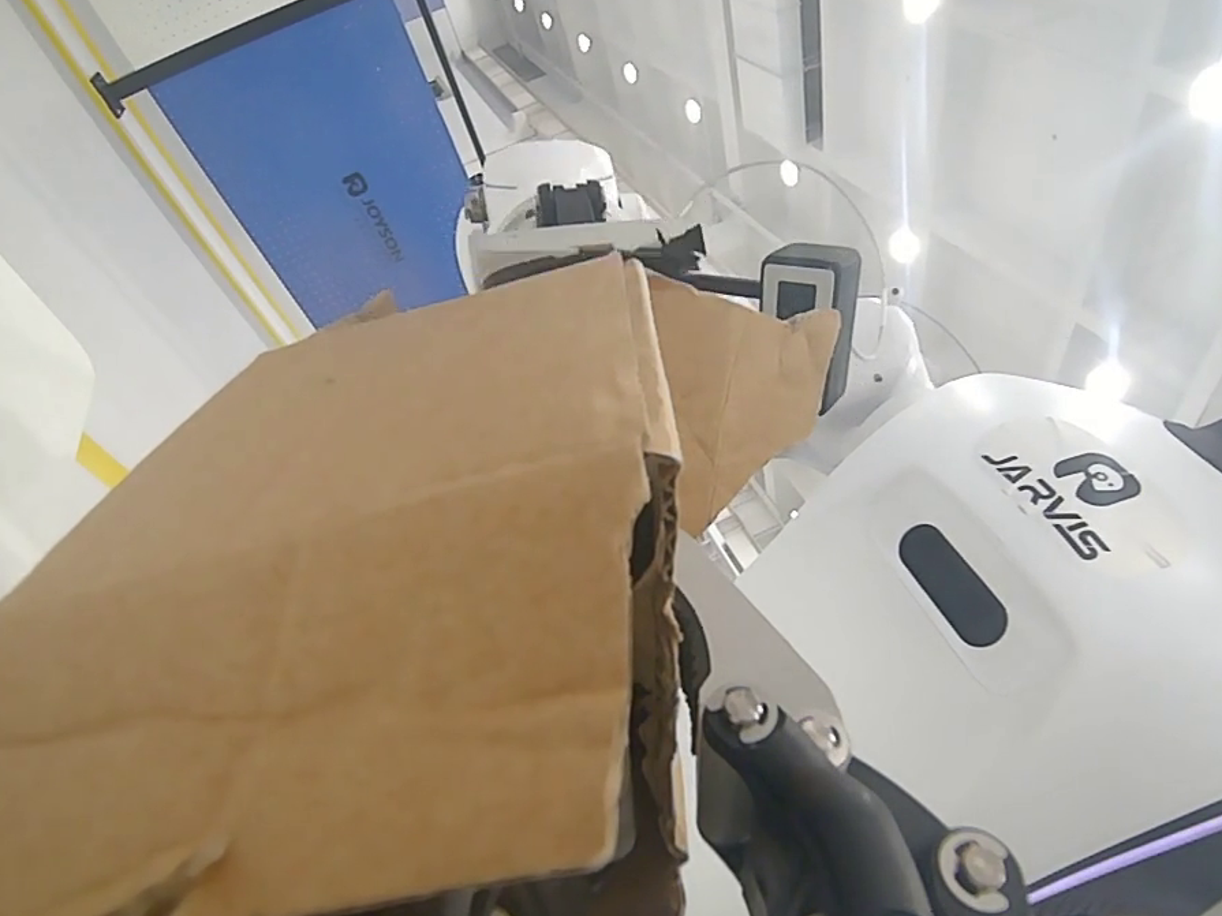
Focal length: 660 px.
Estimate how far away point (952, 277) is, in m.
4.838
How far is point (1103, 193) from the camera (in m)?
3.758
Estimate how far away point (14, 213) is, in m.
1.461
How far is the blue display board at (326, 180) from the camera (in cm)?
251.6
